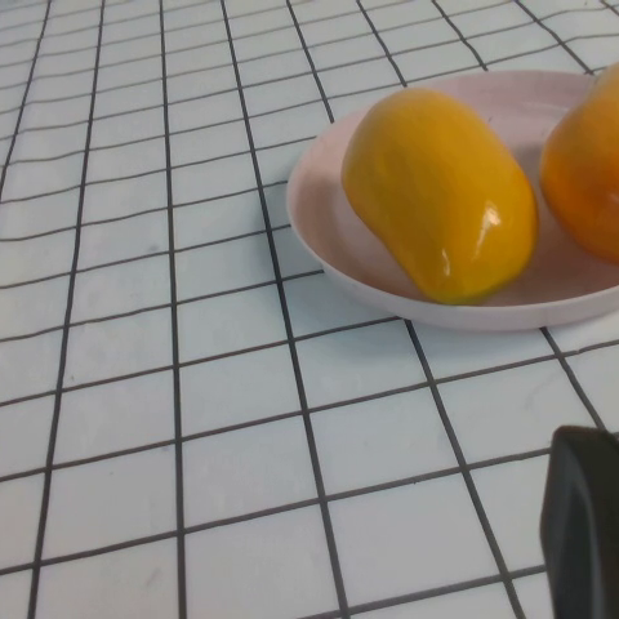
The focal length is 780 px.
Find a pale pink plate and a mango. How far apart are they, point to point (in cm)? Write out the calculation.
Pale pink plate: pixel (565, 286), depth: about 31.1 cm
Mango: pixel (436, 186), depth: about 29.0 cm
Gap across the image: about 6.6 cm
Depth gap = 31.1 - 29.0 = 2.1 cm
Total distance = sqrt(gap across the image^2 + depth gap^2) = sqrt(6.6^2 + 2.1^2) = 6.9 cm
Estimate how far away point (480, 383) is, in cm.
28.9
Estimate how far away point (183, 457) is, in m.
0.287
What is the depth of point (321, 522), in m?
0.257
